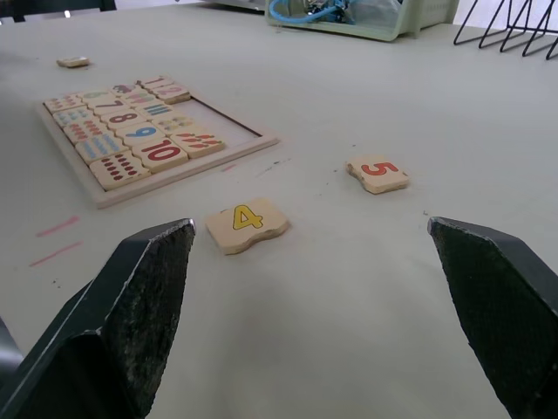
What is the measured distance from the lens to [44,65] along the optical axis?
0.42 metres

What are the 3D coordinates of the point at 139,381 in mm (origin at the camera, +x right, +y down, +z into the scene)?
(-26, 33, 65)

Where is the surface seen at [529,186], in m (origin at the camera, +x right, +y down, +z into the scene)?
(0.152, -0.013, 0.202)

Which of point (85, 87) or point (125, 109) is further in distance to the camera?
point (85, 87)

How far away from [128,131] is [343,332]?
21.4 cm

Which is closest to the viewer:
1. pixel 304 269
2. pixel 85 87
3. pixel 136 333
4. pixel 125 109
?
pixel 136 333

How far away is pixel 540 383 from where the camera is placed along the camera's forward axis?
0.198ft

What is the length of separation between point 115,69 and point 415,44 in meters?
0.41

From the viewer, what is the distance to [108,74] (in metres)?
0.39

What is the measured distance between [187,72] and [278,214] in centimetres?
28.3

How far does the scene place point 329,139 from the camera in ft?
0.83

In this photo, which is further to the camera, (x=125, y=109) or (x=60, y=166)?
(x=125, y=109)

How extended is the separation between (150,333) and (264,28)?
0.62m

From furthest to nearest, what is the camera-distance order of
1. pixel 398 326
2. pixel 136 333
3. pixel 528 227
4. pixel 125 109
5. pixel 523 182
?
pixel 125 109
pixel 523 182
pixel 528 227
pixel 398 326
pixel 136 333

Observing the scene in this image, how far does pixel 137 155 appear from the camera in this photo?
0.23m

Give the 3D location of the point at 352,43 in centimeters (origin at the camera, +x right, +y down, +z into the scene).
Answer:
(11.2, -24.3, 50.1)

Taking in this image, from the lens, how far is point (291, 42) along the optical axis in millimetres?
505

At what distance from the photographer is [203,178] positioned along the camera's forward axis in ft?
0.70

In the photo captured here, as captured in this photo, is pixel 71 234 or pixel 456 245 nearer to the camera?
pixel 456 245

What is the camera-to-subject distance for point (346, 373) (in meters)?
0.11

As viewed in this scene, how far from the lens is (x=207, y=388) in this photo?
4.37 inches

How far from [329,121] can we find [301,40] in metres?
0.30

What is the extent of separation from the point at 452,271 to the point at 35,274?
0.17 metres
